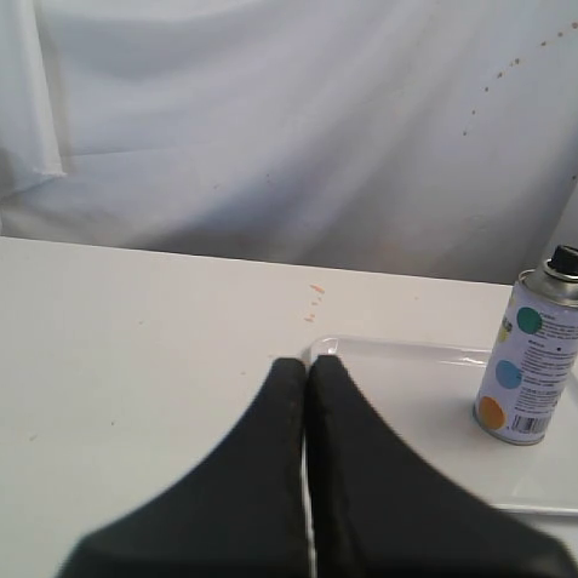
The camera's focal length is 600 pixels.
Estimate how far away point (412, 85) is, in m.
0.852
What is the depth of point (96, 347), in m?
0.552
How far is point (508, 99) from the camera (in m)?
0.879
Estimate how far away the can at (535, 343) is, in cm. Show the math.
True size: about 17.1 cm
Endpoints: (498, 437), (574, 248)
Size in the image = sqrt((574 - 498)^2 + (437 - 248)^2) = 204 px
Depth = focal length * true size / size in the image = 600 * 17.1 / 204 = 50.3 cm
